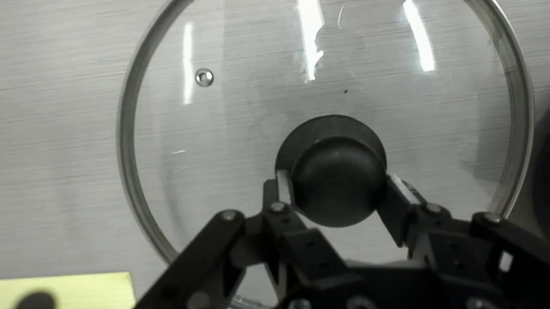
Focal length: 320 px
Question: Camera distance of the spot at pixel (523, 203)?
Answer: 0.330 m

Question: depth from camera for the spot at pixel (460, 42)
Answer: 0.301 m

Question: Quick one: depth of the spot at pixel (405, 148)?
Answer: 0.330 m

